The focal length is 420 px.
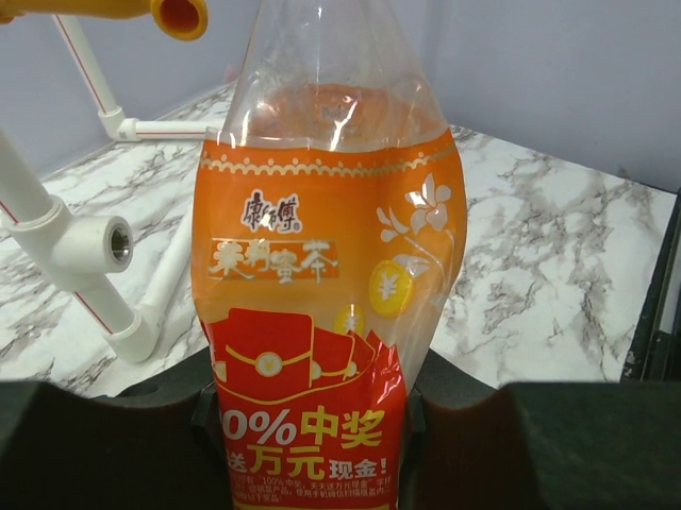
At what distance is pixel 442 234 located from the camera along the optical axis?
80mm

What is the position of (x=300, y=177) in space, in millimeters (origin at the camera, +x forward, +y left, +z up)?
(70, 7, 14)

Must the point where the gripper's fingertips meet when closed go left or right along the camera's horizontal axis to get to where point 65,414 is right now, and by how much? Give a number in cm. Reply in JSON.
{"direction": "left", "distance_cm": 2.1}

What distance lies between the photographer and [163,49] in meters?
0.651

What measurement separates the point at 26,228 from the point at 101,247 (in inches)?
1.60

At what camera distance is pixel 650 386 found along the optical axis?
34 millimetres

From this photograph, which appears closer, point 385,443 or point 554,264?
point 385,443

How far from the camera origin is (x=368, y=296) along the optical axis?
7.2cm

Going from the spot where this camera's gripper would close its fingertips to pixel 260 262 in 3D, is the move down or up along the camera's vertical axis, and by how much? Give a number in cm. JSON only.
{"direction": "up", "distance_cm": 1.8}

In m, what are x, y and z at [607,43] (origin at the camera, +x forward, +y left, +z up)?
(0.513, -0.327, 0.270)

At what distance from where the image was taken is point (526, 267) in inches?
17.64

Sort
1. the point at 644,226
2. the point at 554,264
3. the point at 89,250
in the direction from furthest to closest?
the point at 644,226
the point at 554,264
the point at 89,250

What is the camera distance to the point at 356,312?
7.1 cm

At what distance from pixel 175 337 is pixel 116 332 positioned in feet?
0.212

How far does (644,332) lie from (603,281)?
2.53 inches

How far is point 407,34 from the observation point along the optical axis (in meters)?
0.654

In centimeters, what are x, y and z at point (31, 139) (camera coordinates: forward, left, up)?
(55.0, 41.7, 16.1)

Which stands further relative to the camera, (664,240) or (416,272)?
(664,240)

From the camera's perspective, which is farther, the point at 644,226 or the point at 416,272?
the point at 644,226

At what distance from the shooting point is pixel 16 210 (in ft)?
0.775

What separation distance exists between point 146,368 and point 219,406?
13.36 inches

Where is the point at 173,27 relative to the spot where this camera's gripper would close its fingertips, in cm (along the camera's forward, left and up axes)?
(1.3, 6.0, 11.0)

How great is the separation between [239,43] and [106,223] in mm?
637

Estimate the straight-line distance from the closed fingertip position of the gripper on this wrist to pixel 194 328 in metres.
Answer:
0.291

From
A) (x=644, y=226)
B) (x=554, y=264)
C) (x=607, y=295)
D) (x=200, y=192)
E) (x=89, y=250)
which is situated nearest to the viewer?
(x=200, y=192)

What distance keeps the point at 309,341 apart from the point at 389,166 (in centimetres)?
3.6

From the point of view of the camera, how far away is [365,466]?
0.076 metres
